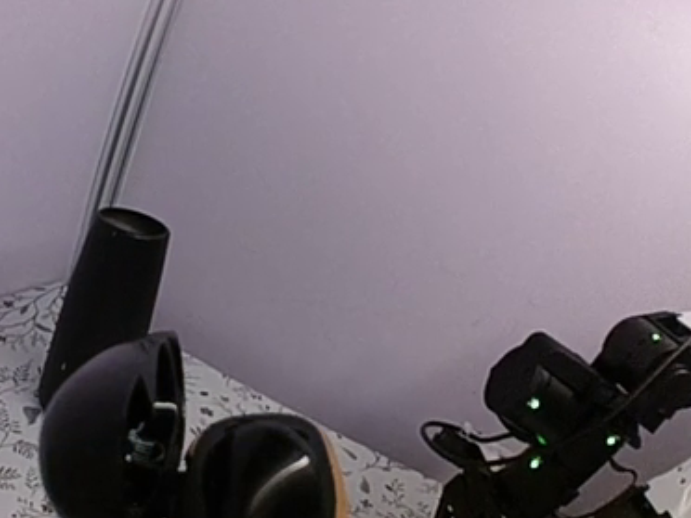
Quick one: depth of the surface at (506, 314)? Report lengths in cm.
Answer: 75.0 cm
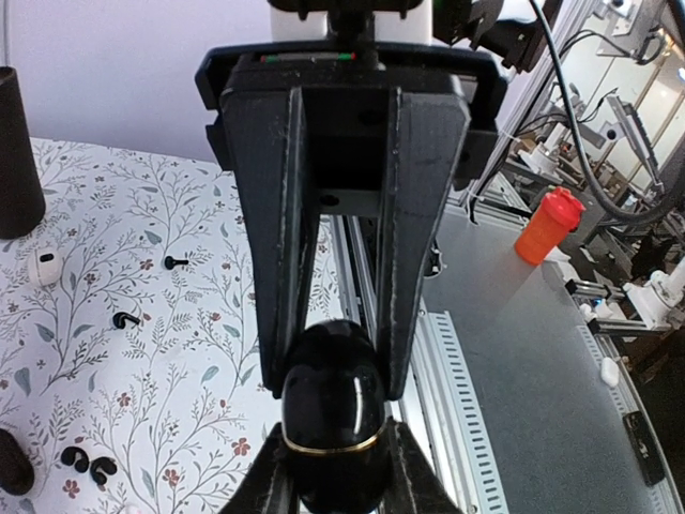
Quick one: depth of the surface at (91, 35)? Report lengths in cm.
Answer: 45.1 cm
